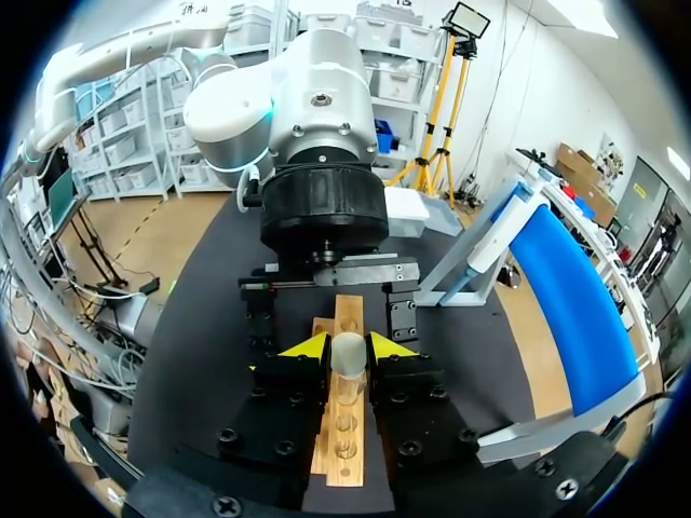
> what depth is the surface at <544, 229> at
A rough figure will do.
Roughly 17 centimeters.
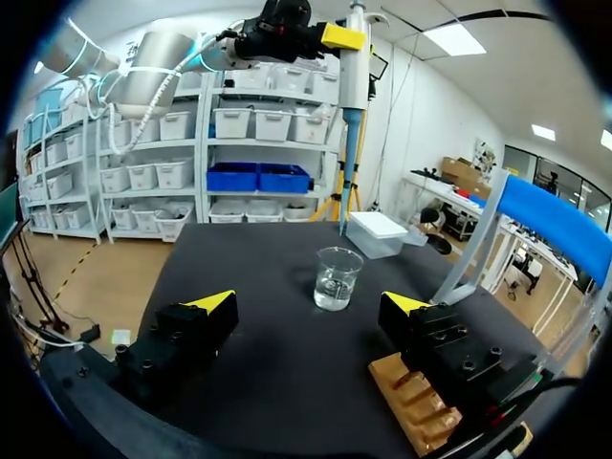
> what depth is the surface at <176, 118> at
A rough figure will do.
Roughly 120 centimeters.
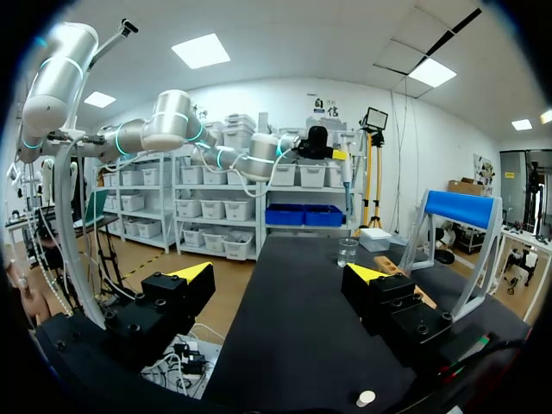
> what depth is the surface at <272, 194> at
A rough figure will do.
Roughly 255 centimeters.
